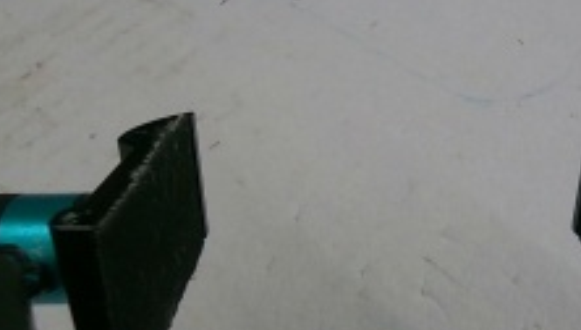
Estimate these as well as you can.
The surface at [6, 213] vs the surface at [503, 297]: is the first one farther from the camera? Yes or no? No.
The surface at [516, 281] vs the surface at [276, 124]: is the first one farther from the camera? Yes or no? No.
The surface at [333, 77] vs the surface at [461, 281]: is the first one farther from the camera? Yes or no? Yes.
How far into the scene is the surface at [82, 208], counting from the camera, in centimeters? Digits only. 8.2
